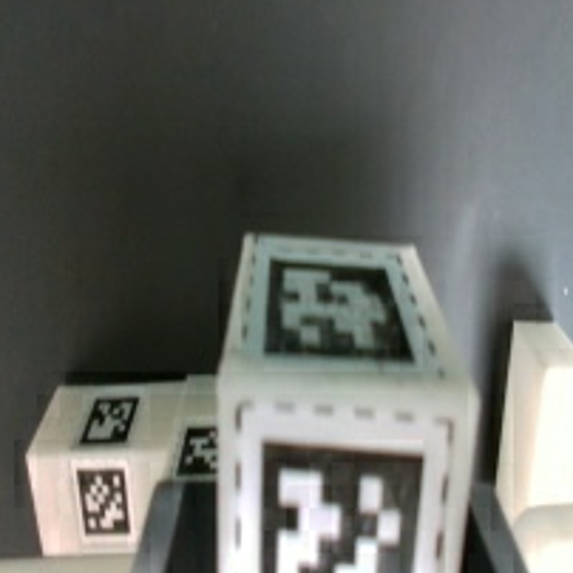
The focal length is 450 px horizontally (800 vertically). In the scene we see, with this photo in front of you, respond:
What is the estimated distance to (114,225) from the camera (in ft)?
0.665

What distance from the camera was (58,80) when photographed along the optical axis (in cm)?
19.0

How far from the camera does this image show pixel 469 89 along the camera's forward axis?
0.191m

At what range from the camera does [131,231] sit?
0.203 m

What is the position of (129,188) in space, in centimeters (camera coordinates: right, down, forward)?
(-7.0, -2.4, 19.9)

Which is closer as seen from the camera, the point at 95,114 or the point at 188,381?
the point at 95,114

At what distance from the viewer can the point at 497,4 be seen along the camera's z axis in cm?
18.4

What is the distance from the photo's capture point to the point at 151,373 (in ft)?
0.713

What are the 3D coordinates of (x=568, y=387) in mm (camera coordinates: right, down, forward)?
(118, 24, 187)

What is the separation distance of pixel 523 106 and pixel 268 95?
0.110m

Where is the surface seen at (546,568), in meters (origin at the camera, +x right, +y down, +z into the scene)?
(0.076, 0.047, 0.132)

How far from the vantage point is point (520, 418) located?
20.7 centimetres

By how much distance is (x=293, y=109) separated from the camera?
19.2 cm

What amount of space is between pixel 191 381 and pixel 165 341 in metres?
0.016

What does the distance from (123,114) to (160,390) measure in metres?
0.072

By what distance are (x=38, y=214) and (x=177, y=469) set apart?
0.304 feet

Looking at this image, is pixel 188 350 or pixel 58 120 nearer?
pixel 58 120

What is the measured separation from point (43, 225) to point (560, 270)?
236mm

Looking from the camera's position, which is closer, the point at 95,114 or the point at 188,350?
the point at 95,114

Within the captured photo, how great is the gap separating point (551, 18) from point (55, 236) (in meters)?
0.221

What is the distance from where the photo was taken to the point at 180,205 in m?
0.201
